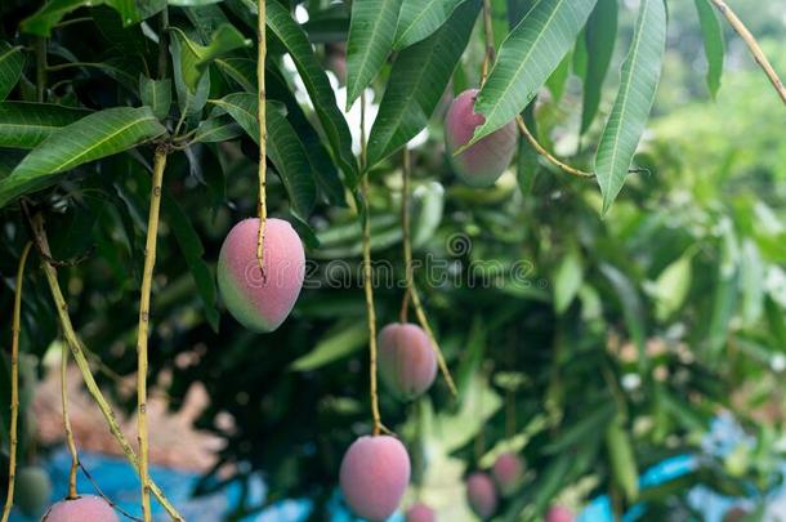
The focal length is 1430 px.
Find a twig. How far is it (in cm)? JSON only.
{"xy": [369, 276], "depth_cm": 151.1}
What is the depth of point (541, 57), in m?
1.347
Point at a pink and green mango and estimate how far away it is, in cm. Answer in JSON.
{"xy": [258, 285], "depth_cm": 131.2}
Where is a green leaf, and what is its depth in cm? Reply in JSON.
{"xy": [192, 257], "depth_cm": 157.2}
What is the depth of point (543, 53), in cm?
135.0
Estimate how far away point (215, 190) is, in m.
1.557
